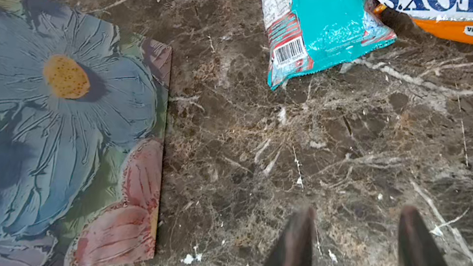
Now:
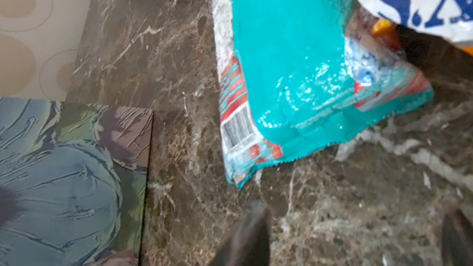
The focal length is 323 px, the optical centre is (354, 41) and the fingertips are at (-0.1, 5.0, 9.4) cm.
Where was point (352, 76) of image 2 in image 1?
[364, 28]
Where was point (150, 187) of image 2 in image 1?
[172, 100]
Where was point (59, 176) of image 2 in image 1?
[124, 76]
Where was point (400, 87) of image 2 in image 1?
[383, 35]
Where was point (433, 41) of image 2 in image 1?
[403, 16]
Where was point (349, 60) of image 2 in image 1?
[364, 21]
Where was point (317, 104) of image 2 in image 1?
[343, 39]
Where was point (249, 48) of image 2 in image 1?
[306, 9]
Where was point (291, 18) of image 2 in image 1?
out of view
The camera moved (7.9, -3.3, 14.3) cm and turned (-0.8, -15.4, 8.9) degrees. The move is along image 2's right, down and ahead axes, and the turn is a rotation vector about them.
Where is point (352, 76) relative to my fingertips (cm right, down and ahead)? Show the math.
Same point in image 1: (364, 28)
Lens distortion: small
Without the rotation = (364, 28) rotated by (0.8, 15.4, -8.9) degrees = (451, 14)
Shift in x = 451 - 352 = 99 px
Pixels from centre = 451 - 354 = 97 px
Depth = (focal length * move right - pixels from centre * move ahead) / shift = (323 * 7.9 - 97 * 14.3) / 99 = (2551.7 - 1387.1) / 99 = 1164.6 / 99 = 11.8 cm
Right of the camera = (x - centre x) * depth / focal length = (352 - 354) * 11.8 / 323 = -0.1 cm
Down from the camera = (y - centre y) * depth / focal length = (76 - 41) * 11.8 / 323 = 1.3 cm
From the fingertips = (right, down, depth) - fingertips = (-0.1, 1.3, 11.8) - (-0.1, 5.0, 9.4) = (0.0, -3.7, 2.4) cm
If I closed now, would that point be between the fingertips? no
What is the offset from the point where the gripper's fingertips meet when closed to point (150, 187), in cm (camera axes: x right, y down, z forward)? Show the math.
Same point in image 1: (172, 100)
Lens distortion: small
Without the rotation = (172, 100) rotated by (0.8, 15.4, -8.9) degrees = (283, 108)
Shift in x = 283 - 150 = 133 px
Pixels from centre = 283 - 354 = -71 px
Depth = (focal length * move right - pixels from centre * move ahead) / shift = (323 * 7.9 - (-71) * 14.3) / 133 = (2551.7 - (-1015.3)) / 133 = 3567 / 133 = 26.8 cm
Right of the camera ~ -17.0 cm
Down from the camera ~ 11.3 cm
From the fingertips = (right, down, depth) - fingertips = (-17.0, 11.3, 26.8) - (-0.1, 5.0, 9.4) = (-16.9, 6.3, 17.4) cm
If I closed now, would that point be between the fingertips? no
